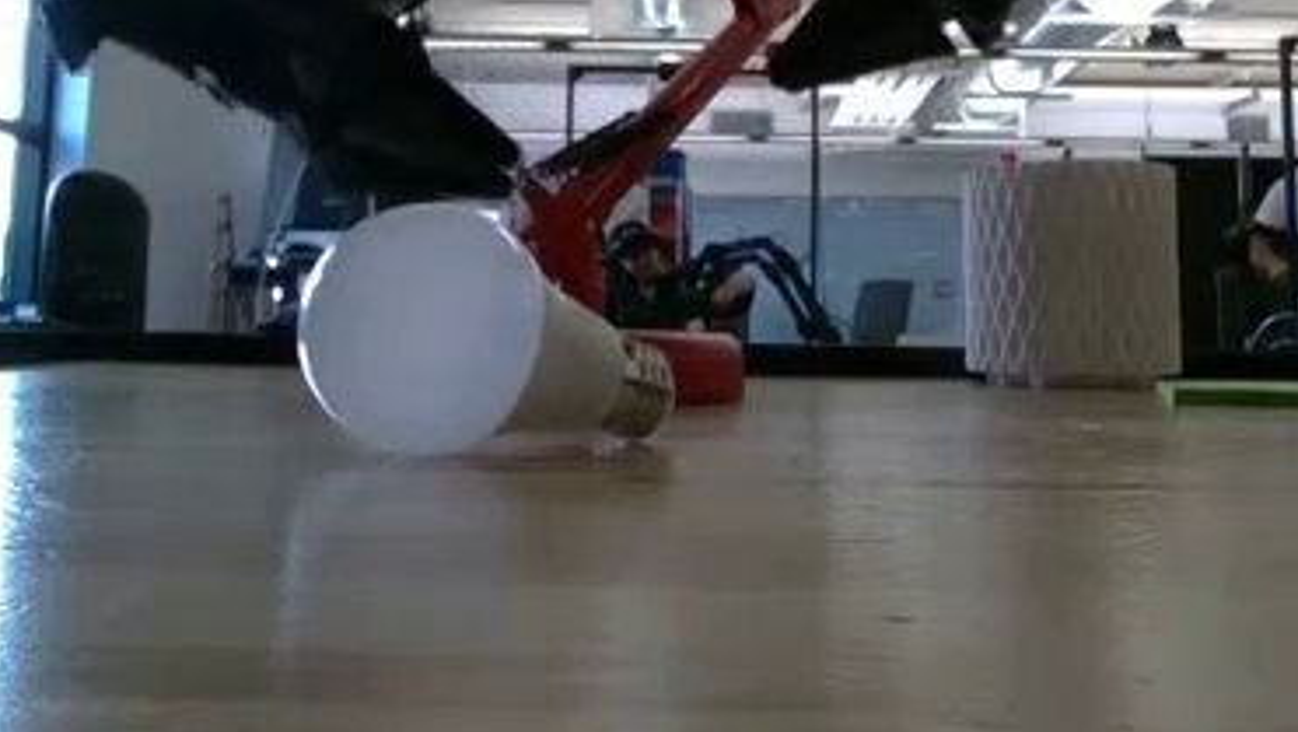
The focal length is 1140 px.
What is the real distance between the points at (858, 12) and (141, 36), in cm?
32.3
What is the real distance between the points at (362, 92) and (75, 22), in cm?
14.0
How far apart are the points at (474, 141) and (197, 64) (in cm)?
12.6
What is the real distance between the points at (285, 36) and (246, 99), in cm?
8.9
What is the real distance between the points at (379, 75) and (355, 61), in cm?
1.2
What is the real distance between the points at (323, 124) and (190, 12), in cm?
7.7
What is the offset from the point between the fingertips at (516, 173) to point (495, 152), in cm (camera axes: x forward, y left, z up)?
-2.7, 0.5, 0.9
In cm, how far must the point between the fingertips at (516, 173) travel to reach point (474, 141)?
3.6
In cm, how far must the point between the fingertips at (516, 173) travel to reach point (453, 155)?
4.1
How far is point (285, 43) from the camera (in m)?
0.452
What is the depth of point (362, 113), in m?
0.487
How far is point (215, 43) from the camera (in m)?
0.513
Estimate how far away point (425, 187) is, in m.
0.563
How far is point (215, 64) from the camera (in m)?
0.511
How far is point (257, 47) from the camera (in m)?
0.514
